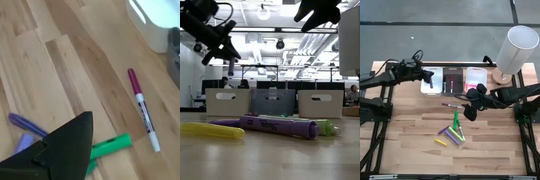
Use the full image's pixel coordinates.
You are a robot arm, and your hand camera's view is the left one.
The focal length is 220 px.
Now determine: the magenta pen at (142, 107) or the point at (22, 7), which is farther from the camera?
the point at (22, 7)
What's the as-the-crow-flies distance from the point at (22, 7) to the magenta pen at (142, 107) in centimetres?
31.7 centimetres
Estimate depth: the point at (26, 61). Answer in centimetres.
41.1 centimetres
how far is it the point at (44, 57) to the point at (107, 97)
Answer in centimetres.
13.9 centimetres
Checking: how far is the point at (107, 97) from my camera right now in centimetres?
35.8 centimetres
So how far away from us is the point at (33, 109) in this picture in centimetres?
37.1 centimetres
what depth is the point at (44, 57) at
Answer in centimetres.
40.9 centimetres
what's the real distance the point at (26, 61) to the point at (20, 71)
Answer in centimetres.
2.0 centimetres
